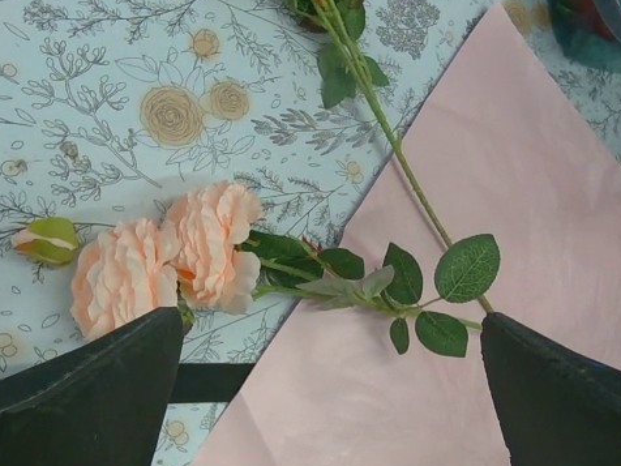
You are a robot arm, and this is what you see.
depth from camera for the surface at (315, 273)
(in cm)
Approximately 33.9 centimetres.
Is the surface at (491, 400) out past 80 centimetres from the camera? (yes/no)
no
Measured from the camera, is the surface at (76, 458) farther than the surface at (442, 48)? (yes/no)
no
i need the depth for the surface at (564, 279)
(in cm)
That's 49.6 centimetres.
Tell me how far into the scene the surface at (77, 405) sits, measured from the camera. (in cm)
About 9.1 centimetres.
What's the distance from my viewpoint to the surface at (509, 436) in cm?
12.2 centimetres.
